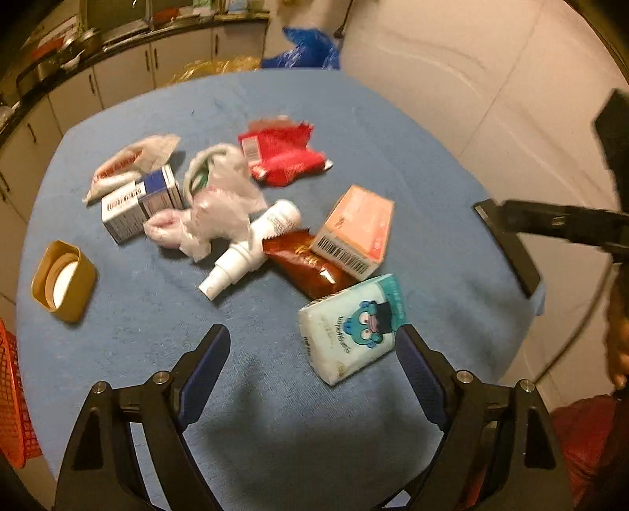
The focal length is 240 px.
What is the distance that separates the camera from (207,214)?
0.144 meters

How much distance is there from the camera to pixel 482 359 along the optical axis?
0.590ft

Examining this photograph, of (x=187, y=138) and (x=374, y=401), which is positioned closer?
(x=374, y=401)

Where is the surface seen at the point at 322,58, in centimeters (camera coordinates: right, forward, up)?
(3.4, 63.1, 71.8)

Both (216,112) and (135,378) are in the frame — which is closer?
(135,378)

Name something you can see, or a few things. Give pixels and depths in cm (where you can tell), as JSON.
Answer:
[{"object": "brown foil wrapper", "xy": [311, 267], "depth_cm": 16.3}, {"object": "white spray bottle", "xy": [252, 248], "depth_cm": 16.6}, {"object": "torn red foil packet", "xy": [281, 153], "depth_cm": 25.3}, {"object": "long salmon-pink cardboard box", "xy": [360, 228], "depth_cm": 16.9}, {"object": "square gold lid", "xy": [65, 281]}, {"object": "blue-and-white carton", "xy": [140, 203], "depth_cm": 16.0}]

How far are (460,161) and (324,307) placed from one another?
551 mm

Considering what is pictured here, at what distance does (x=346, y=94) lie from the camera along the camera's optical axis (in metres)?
0.405

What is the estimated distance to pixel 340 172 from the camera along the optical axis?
26.7cm

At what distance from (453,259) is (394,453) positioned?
0.202m

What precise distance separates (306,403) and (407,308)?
11.4 centimetres

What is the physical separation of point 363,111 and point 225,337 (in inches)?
16.99

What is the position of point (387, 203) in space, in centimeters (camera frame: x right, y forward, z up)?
(7.3, 22.3, 5.6)

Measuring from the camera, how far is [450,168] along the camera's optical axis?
1.104 ft

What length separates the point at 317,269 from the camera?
162 mm

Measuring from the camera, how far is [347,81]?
1.503 feet

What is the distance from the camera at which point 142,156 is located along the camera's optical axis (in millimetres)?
187

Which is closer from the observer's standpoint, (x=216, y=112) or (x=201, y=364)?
(x=201, y=364)
